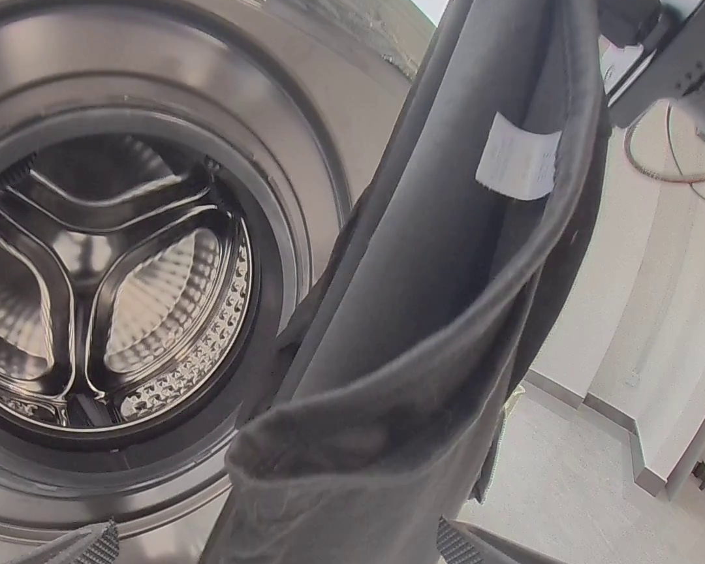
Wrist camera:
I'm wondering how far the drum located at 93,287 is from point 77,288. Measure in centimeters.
roughly 2.3 centimeters
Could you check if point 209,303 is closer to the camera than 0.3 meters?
nope
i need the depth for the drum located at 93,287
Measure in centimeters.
roughly 40.3 centimeters
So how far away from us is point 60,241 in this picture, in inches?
roughly 13.9 inches
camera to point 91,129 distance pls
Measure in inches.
roughly 6.4 inches
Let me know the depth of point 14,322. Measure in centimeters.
roughly 33.1 centimeters
